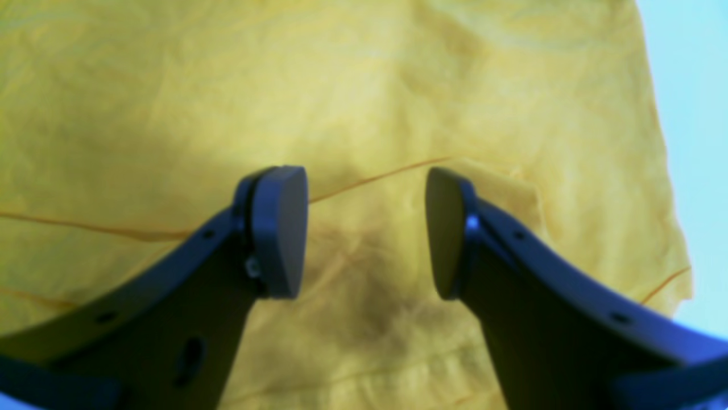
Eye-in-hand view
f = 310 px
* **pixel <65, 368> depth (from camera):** 4.3 cm
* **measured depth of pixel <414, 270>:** 16.1 cm
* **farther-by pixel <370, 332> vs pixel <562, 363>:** 9.8 cm
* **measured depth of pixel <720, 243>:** 16.3 cm
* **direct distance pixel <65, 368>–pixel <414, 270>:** 13.6 cm
